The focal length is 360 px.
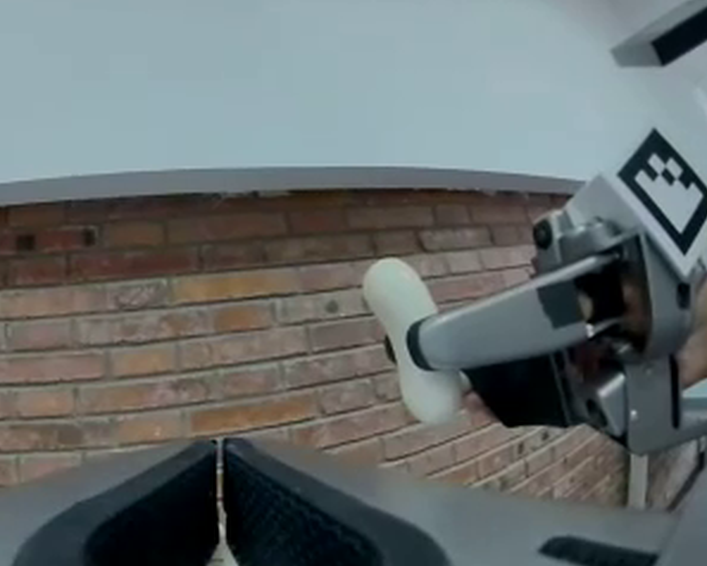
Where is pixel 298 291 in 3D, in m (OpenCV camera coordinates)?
(-0.100, 0.016, 0.672)

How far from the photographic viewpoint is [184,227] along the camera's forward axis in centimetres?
58.5

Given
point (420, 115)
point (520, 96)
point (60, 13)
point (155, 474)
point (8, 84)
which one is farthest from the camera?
point (520, 96)

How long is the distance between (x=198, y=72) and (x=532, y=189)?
87.1 centimetres

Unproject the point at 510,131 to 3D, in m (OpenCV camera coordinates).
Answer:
(0.409, -0.365, 0.894)

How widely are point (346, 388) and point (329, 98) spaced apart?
0.541 m

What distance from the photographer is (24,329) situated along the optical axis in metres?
0.413

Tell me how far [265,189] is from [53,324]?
44.7cm

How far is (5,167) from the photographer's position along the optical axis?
0.330 metres

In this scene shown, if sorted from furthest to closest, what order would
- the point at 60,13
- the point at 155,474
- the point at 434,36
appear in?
the point at 434,36, the point at 60,13, the point at 155,474

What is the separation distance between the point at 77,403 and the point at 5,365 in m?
0.141

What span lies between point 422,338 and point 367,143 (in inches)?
21.75

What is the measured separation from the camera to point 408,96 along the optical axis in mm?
731

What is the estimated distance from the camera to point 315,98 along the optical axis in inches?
24.04

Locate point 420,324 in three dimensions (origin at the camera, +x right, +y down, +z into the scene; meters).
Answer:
(0.031, 0.019, 0.171)

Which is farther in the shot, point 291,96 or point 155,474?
point 291,96

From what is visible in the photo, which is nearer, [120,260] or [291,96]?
[120,260]

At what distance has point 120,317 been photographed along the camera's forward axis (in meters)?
0.502

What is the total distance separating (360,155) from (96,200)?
19.06 inches

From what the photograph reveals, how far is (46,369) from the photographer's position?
422 mm

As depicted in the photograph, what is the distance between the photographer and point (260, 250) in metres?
0.649

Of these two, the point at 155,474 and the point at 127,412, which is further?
the point at 127,412

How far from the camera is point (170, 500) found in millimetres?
70
